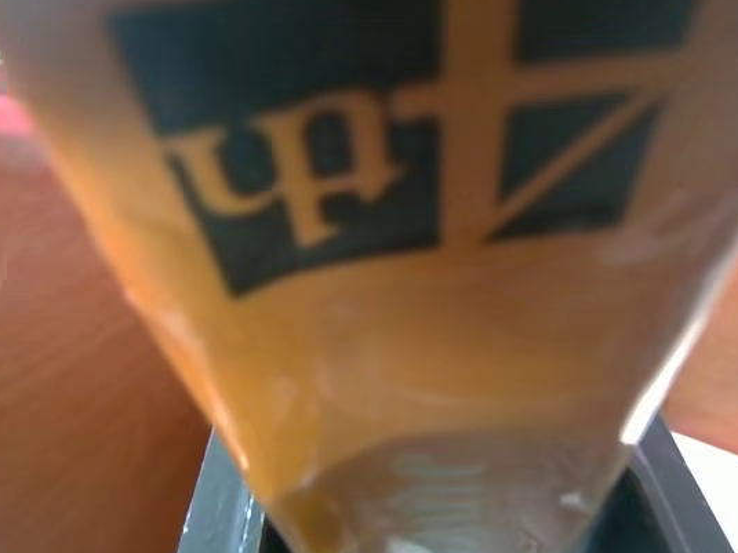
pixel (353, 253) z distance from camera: 76 millimeters
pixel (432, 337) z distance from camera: 82 millimeters
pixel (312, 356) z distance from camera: 84 millimeters
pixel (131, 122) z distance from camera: 70 millimeters
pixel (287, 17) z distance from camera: 60 millimeters
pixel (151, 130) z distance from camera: 70 millimeters
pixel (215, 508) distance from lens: 79 millimeters
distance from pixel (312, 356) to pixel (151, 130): 40 millimeters
